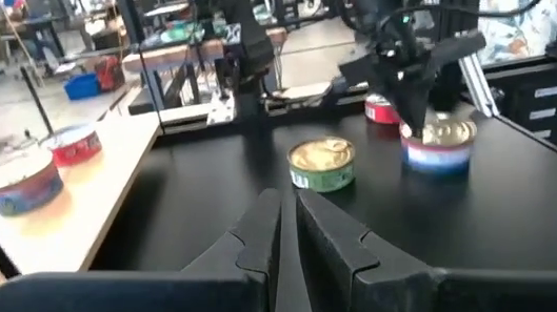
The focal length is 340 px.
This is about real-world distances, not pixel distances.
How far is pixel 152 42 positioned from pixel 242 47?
1437 mm

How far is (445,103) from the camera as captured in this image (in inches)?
23.61

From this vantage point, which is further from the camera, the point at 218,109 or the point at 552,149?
the point at 218,109

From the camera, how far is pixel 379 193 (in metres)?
0.403

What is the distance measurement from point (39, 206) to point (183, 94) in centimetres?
189.0

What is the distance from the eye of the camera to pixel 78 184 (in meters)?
0.432

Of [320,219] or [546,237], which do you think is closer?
[320,219]

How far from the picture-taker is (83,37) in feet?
12.666

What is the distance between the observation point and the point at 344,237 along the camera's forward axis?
7.3 cm

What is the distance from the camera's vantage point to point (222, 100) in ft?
2.351

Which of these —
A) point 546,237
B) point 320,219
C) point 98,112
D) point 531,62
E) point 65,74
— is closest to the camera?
point 320,219

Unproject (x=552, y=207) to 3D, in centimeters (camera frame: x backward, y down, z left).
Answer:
(-34.7, 5.0, -26.8)

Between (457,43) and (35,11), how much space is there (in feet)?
15.403

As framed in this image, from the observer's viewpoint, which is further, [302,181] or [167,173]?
[167,173]

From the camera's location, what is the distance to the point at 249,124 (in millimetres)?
622

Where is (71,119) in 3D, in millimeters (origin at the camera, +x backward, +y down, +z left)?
(-3217, -361, 2038)

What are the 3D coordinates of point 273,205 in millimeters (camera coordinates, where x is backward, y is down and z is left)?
(-90, 13, 2)

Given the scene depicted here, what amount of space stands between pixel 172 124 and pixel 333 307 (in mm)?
622

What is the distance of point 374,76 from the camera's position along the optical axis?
39.2 centimetres

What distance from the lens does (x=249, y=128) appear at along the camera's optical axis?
61.6 cm

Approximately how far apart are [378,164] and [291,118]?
0.689 ft

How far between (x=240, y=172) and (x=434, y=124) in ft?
0.858

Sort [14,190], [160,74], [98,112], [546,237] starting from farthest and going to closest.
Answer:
[98,112], [160,74], [14,190], [546,237]
